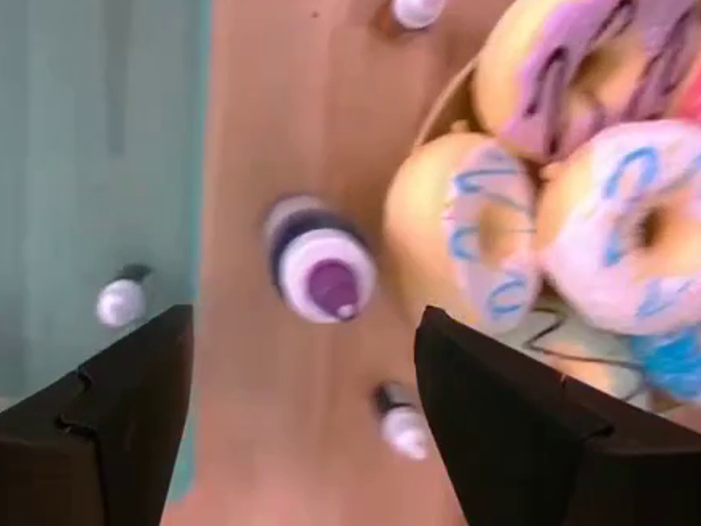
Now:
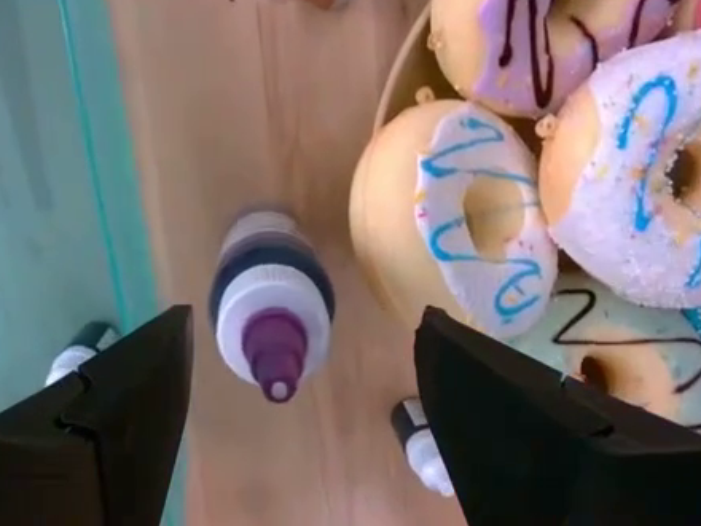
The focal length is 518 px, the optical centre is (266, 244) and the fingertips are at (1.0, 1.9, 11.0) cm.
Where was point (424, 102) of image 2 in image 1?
[460, 132]
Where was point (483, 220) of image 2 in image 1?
[489, 235]
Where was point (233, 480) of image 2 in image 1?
[230, 429]
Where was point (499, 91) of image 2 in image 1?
[521, 135]
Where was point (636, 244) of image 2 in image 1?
[604, 276]
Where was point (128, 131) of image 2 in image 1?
[204, 104]
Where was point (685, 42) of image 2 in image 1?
[670, 125]
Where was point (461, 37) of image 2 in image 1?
[500, 87]
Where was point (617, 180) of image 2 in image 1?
[598, 223]
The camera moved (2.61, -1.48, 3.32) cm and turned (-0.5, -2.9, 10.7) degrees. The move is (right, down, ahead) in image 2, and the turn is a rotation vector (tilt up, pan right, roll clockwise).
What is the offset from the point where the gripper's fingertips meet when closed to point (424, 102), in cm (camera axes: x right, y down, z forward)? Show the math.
Same point in image 1: (460, 132)
Lens distortion: small
With the camera's turn undone = (460, 132) rotated by (0.5, 2.9, -10.7) degrees = (465, 88)
Disparity in x = 465 - 424 = 41 px
Pixels from centre = 465 - 266 = 199 px
Depth = (focal length * move right - pixels from centre * move ahead) / disparity = (518 * 2.61 - 199 * 3.32) / 41 = (1351.98 - 660.68) / 41 = 691.3 / 41 = 16.9 cm
Right of the camera = (x - centre x) * depth / focal length = (424 - 266) * 16.9 / 518 = 5.2 cm
Down from the camera = (y - centre y) * depth / focal length = (102 - 244) * 16.9 / 518 = -4.6 cm
From the fingertips = (right, down, depth) - fingertips = (5.2, -4.6, 16.9) - (1.0, 1.9, 11.0) = (4.2, -6.5, 5.9) cm
Would closing now pinch that exact spot? no
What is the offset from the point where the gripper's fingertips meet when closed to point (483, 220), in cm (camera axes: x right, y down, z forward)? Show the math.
Same point in image 1: (489, 235)
Lens distortion: small
With the camera's turn undone = (489, 235) rotated by (0.5, 2.9, -10.7) degrees = (515, 186)
Disparity in y = 186 - 220 = -34 px
Pixels from centre = 186 - 244 = -58 px
Depth = (focal length * move down - pixels from centre * move ahead) / disparity = (518 * (-1.48) - (-58) * 3.32) / (-34) = (-766.64 - (-192.56)) / (-34) = -574.08 / (-34) = 16.9 cm
Right of the camera = (x - centre x) * depth / focal length = (483 - 266) * 16.9 / 518 = 7.1 cm
Down from the camera = (y - centre y) * depth / focal length = (220 - 244) * 16.9 / 518 = -0.8 cm
From the fingertips = (right, down, depth) - fingertips = (7.1, -0.8, 16.9) - (1.0, 1.9, 11.0) = (6.1, -2.7, 5.9) cm
Would closing now pinch that exact spot? no
